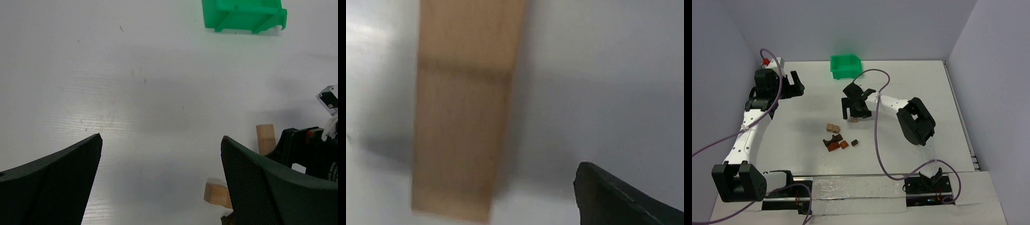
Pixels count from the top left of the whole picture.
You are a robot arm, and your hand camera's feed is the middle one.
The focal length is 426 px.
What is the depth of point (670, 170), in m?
0.15
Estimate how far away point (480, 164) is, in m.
0.14
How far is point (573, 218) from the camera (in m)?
0.16
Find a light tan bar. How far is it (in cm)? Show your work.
Location: (470, 88)
Endpoints: (416, 84), (510, 96)
Span in the image = sqrt((510 - 416)**2 + (96 - 84)**2) = 95 px
Real span ~ 3.0 cm
Depth = focal length * real span / span in the image = 426 * 3.0 / 95 = 13.5 cm
